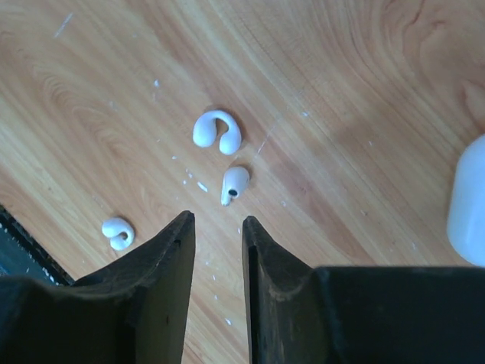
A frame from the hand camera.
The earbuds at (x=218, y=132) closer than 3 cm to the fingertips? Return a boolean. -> False
